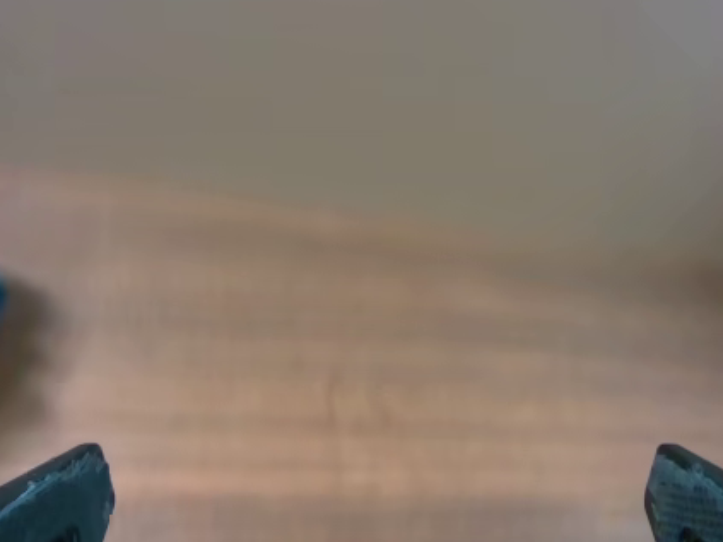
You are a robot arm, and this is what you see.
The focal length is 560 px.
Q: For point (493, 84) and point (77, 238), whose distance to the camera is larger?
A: Point (493, 84).
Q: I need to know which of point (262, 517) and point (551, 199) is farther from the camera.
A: Point (551, 199).
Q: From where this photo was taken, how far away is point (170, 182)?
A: About 59 cm.
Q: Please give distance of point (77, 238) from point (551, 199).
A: About 50 cm.
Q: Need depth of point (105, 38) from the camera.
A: About 51 cm.
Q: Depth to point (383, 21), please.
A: About 53 cm.
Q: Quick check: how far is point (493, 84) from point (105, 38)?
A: About 37 cm.
